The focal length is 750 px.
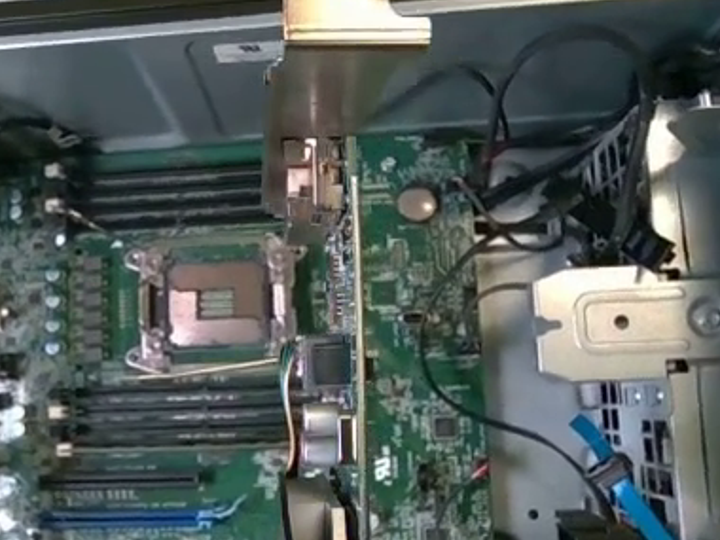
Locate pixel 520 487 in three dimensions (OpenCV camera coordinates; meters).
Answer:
(0.086, 0.118, 0.409)

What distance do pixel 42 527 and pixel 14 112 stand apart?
22.2cm

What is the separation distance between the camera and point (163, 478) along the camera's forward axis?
0.387 m

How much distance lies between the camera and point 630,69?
0.360 meters

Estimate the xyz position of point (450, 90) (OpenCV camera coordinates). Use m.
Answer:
(0.042, -0.086, 0.374)

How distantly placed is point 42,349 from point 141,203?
0.329ft

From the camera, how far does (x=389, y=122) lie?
0.417 m

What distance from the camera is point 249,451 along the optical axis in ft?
1.297

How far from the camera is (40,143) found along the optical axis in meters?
0.403

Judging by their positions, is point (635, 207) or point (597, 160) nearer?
point (635, 207)

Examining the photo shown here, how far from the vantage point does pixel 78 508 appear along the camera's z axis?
386 mm

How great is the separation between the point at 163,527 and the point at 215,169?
201 mm

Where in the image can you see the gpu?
(343, 330)

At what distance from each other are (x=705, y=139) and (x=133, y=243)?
28.4 centimetres

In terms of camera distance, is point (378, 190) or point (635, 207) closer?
point (635, 207)

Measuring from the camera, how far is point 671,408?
32.9 centimetres

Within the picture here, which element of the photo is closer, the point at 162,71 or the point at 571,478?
the point at 162,71

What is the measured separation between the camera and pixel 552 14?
294mm
